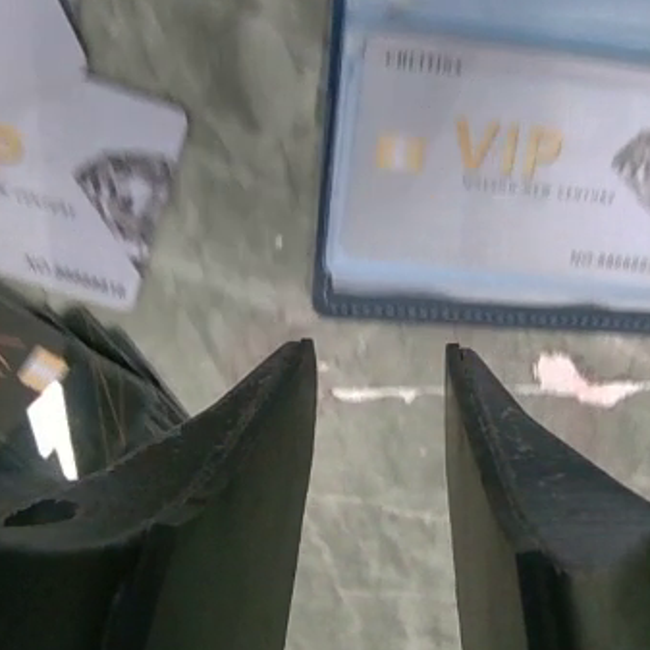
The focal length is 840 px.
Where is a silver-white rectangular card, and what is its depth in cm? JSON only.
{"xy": [531, 159], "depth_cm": 20.3}
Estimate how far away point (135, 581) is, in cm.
5.4
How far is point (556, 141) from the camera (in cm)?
20.2
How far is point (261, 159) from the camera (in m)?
0.21
